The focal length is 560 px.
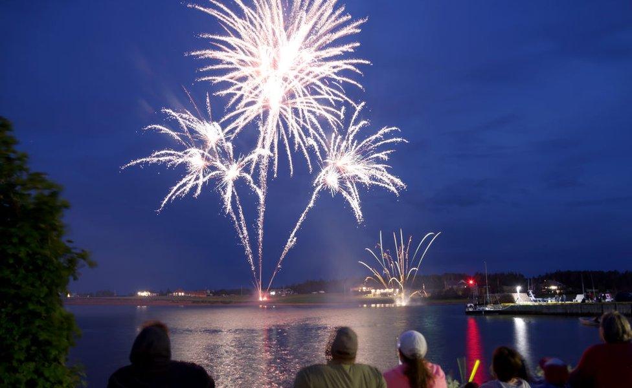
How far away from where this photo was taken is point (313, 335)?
204ft

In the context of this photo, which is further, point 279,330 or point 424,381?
point 279,330

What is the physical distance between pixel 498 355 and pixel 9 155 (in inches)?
219

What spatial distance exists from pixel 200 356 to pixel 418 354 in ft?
136

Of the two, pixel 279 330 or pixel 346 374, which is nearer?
pixel 346 374

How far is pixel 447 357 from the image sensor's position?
139 feet

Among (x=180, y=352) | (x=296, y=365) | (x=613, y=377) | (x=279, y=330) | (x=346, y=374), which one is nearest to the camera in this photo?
(x=346, y=374)

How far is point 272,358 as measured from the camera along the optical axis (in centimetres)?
4150

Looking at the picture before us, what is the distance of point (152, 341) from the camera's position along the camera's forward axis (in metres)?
4.16

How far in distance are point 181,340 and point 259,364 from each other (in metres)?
24.8

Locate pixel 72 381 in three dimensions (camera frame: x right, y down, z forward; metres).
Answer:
(-2.68, 2.08, 6.17)

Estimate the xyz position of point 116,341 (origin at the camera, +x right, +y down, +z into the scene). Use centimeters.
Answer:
(-2398, 1769, 6712)

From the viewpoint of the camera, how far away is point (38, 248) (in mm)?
5965

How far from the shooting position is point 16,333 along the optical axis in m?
5.74

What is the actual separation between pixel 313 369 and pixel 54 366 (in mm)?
3057

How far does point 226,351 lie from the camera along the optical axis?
155 ft

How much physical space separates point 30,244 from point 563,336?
64.2 m

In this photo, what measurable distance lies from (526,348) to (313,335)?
2275 cm

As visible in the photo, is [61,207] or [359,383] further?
[61,207]

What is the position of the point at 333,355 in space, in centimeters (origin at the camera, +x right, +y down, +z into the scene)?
(15, 136, 472)

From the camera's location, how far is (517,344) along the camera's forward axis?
54438 mm

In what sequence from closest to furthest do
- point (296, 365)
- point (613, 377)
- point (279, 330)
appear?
1. point (613, 377)
2. point (296, 365)
3. point (279, 330)

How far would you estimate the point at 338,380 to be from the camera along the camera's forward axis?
456 cm
